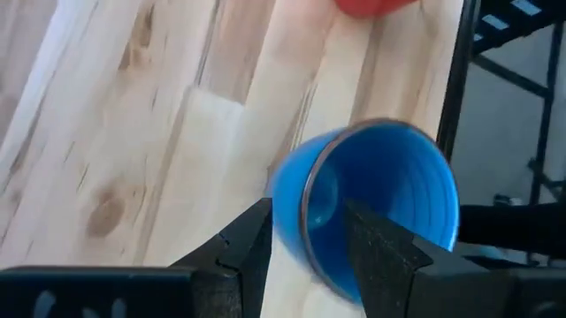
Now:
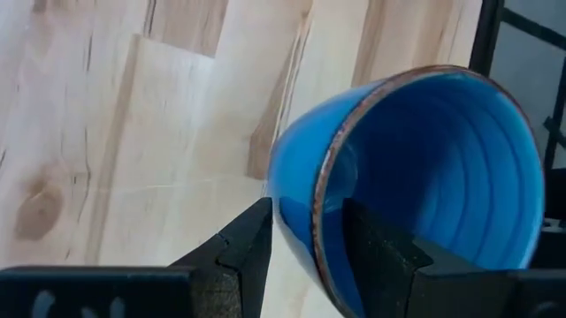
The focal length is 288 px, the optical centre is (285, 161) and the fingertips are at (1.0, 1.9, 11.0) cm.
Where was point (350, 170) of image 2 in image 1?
[333, 190]
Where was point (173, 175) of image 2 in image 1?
[208, 194]
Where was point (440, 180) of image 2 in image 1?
[398, 206]
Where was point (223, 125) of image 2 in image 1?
[248, 157]
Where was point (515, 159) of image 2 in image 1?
[444, 193]
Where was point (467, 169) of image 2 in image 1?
[415, 198]
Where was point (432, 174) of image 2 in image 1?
[392, 201]
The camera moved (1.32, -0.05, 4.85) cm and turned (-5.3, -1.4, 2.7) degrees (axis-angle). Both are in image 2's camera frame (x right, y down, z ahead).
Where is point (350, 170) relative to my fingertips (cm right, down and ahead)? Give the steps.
Match in image 1: (333, 190)
Lens distortion: small
With the camera's turn undone = (333, 190) rotated by (5.3, 1.4, -2.7) degrees = (341, 161)
Parallax in x = 341 - 350 = -9 px, too small to triangulate
Estimated depth ≈ 15.2 cm
Right of the camera = (x - centre x) * depth / focal length = (350 - 285) * 15.2 / 288 = 3.4 cm
Down from the camera = (y - centre y) * depth / focal length = (170 - 161) * 15.2 / 288 = 0.5 cm
From the fingertips = (right, down, depth) - fingertips = (3.4, 0.5, 15.2) - (1.0, 1.9, 11.0) = (2.4, -1.4, 4.2) cm
If I closed now, would that point be between the fingertips? no
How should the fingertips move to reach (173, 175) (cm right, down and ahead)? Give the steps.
Match in image 1: (208, 194)
Lens distortion: small
With the camera's turn undone = (208, 194) rotated by (5.3, 1.4, -2.7) degrees = (217, 170)
Parallax in x = 217 - 173 = 44 px
Pixels from centre = 217 - 285 = -68 px
Depth = (focal length * move right - pixels from centre * move ahead) / parallax = (288 * 1.32 - (-68) * 4.85) / 44 = (380.16 - (-329.8)) / 44 = 709.96 / 44 = 16.1 cm
Right of the camera = (x - centre x) * depth / focal length = (173 - 285) * 16.1 / 288 = -6.3 cm
Down from the camera = (y - centre y) * depth / focal length = (175 - 161) * 16.1 / 288 = 0.8 cm
From the fingertips = (right, down, depth) - fingertips = (-6.3, 0.8, 16.1) - (1.0, 1.9, 11.0) = (-7.3, -1.1, 5.1) cm
If I closed now, would that point be between the fingertips? no
